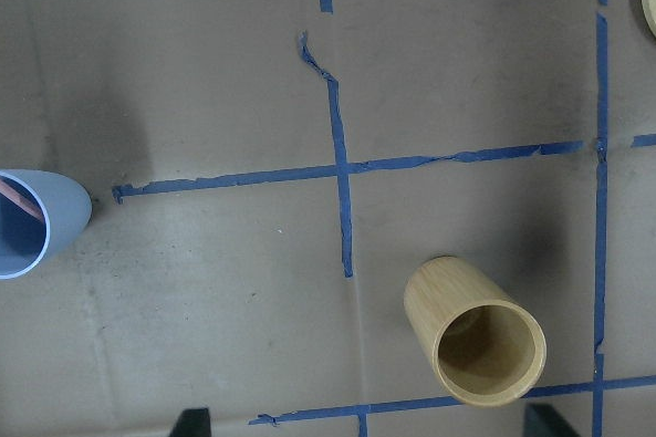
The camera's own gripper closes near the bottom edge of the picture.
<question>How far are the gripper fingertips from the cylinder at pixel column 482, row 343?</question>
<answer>0.319 metres</answer>
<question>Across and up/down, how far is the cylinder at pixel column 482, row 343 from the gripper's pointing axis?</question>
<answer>0.125 metres right and 0.067 metres down</answer>
